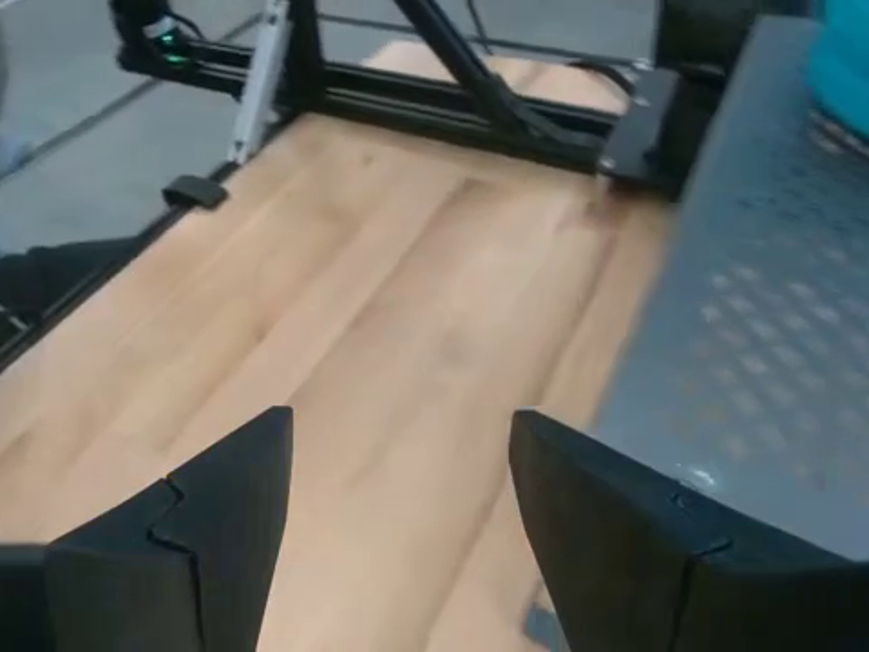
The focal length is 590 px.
**Left or right of the claw is the perforated plate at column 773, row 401? Use a full sentence.**
The perforated plate lies to the gripper's right.

**How far is it, along the gripper's heading, from the fingertips to the perforated plate? Use a full sentence.**
Projected onto the approach axis, the distance from the fingertips to the perforated plate comes to 54 millimeters.

